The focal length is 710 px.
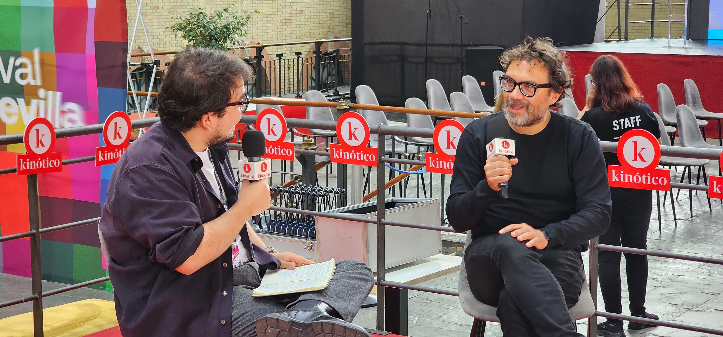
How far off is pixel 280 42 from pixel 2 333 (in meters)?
12.4

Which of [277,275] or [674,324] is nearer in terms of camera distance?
[277,275]

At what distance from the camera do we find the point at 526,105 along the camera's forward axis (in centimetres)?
221

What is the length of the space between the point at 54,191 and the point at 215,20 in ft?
26.4

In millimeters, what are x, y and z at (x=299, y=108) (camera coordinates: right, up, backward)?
(-797, 771, -9164)

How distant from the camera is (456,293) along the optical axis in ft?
8.61

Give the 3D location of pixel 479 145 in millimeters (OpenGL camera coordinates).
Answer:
(375, 74, -2246)

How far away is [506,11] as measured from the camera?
442 inches

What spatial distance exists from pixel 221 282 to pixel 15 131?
2434 millimetres

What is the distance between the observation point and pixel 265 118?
3.10m

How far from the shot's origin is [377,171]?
115 inches

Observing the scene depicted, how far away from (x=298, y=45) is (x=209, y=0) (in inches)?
102

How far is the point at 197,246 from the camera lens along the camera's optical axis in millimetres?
1665

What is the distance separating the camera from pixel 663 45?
11.1m

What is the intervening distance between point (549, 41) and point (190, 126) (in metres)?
1.28

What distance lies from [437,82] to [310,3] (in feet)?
27.0

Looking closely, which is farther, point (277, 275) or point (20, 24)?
point (20, 24)

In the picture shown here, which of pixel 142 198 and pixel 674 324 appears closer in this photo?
pixel 142 198

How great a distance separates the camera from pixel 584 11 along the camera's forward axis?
11.6 meters

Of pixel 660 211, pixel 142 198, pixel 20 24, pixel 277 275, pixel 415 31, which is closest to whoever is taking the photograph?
pixel 142 198

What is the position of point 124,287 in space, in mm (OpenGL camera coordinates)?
(-587, -295, -1758)

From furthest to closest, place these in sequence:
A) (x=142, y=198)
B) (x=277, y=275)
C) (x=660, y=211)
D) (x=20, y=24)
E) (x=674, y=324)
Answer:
1. (x=660, y=211)
2. (x=20, y=24)
3. (x=674, y=324)
4. (x=277, y=275)
5. (x=142, y=198)

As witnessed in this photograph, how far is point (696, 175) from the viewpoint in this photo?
7102mm
